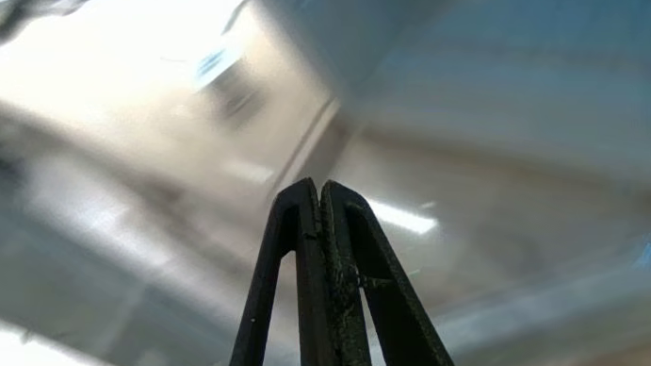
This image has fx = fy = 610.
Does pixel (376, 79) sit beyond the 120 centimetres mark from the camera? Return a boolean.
false
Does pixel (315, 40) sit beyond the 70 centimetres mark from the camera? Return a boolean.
false
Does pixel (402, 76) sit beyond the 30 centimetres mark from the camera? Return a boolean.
true
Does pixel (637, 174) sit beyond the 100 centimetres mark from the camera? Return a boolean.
false
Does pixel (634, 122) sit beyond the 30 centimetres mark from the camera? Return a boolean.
true
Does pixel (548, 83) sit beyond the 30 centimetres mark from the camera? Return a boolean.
true
